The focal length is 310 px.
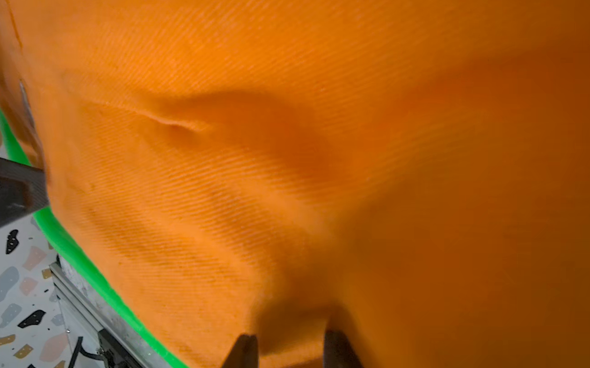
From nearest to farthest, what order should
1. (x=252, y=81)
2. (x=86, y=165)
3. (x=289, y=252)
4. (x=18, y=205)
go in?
(x=252, y=81) < (x=289, y=252) < (x=86, y=165) < (x=18, y=205)

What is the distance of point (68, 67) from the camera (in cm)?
10.3

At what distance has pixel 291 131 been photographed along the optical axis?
0.07 meters

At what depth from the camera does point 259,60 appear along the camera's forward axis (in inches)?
2.39

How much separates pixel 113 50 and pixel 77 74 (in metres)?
0.03

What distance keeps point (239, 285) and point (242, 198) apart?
31 mm

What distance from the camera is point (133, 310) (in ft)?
0.50

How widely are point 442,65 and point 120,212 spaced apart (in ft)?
0.39

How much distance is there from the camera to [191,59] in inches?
2.67

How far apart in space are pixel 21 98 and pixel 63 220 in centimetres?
6.0

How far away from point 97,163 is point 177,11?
7.7 centimetres

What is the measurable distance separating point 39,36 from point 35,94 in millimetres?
37

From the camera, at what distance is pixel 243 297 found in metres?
0.10

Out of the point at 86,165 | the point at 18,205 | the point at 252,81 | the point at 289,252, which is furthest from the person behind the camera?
the point at 18,205

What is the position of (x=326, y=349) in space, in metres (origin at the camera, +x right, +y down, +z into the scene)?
(0.008, 0.040, 0.081)

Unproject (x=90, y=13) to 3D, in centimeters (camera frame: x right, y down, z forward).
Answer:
(-5.6, -4.3, 8.1)

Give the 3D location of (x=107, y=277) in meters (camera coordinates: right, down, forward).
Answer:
(-0.093, 0.043, 0.153)

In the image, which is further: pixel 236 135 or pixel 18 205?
pixel 18 205

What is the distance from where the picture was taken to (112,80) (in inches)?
3.44

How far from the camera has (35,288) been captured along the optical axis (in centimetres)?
61.6

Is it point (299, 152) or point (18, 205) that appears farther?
point (18, 205)

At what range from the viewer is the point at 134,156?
0.10 meters

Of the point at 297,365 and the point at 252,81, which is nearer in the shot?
the point at 252,81
